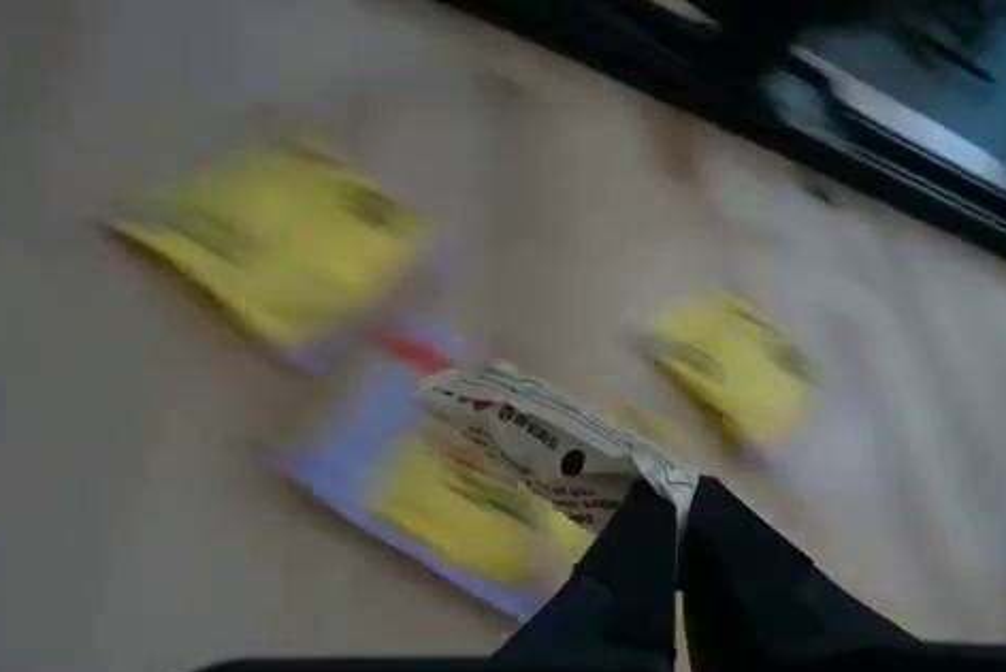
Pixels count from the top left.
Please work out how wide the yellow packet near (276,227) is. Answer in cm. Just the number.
7.2
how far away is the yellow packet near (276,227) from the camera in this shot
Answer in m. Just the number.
0.221
